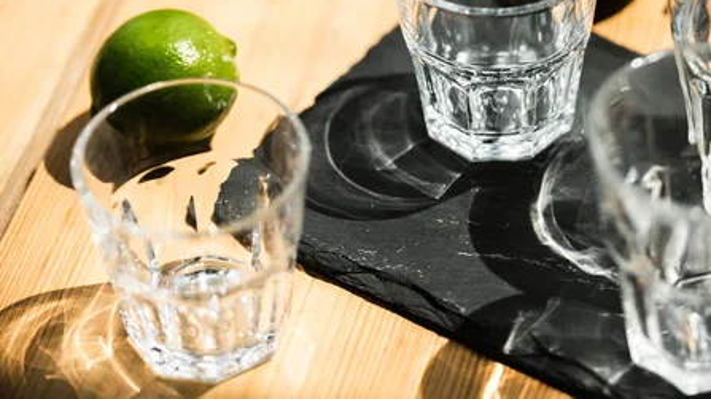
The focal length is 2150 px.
For a 0.09 m opening, is the green lime at pixel column 166, row 62 narrow enough?
Answer: Yes.
I'd like to know the distance between the green lime at pixel column 166, row 62 and the glass base at pixel column 202, row 361.
Answer: Roughly 0.121 m.
How much distance separates the camera from the glass base at pixel column 202, row 361?
Answer: Roughly 0.736 m.
